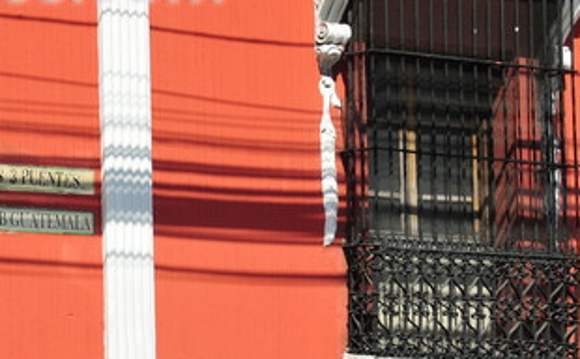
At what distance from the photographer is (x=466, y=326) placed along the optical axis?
11.2m

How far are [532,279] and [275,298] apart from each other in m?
1.45

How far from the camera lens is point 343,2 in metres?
11.2

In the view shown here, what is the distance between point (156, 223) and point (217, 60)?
0.93 metres

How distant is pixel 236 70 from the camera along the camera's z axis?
10.9 m

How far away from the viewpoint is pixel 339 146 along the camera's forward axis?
11201mm

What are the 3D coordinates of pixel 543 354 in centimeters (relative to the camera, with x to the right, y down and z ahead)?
(132, 91, 1139)

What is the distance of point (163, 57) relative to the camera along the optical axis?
10680mm

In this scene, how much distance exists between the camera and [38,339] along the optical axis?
10179mm

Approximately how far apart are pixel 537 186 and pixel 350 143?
3.80 ft

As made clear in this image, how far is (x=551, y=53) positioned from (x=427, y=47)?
735 millimetres

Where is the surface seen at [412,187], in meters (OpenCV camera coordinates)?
(0.65, 0.04, 11.54)

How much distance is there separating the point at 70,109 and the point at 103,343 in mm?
1133

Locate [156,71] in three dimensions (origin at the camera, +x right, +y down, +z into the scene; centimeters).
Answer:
(-66, -53, 1063)

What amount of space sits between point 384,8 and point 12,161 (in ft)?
7.41

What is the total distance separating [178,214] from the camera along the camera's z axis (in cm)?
1062

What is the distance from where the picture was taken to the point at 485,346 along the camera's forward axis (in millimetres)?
11218

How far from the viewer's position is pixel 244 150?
10.9m
